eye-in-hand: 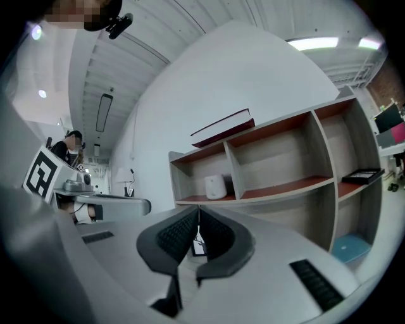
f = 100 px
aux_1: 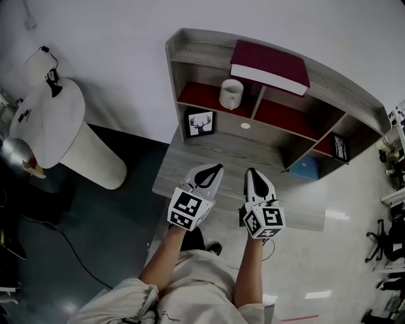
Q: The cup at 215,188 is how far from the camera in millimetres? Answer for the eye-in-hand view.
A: 351
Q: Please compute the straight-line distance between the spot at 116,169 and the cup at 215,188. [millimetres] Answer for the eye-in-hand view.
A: 3016
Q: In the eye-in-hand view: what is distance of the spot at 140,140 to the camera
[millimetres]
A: 1113
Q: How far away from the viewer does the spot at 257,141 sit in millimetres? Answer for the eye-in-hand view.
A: 371
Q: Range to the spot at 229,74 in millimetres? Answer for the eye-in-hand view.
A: 469
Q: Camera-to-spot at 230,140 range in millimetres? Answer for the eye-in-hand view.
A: 328
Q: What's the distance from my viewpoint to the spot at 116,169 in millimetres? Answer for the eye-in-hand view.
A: 2135
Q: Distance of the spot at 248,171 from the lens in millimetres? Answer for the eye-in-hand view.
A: 386
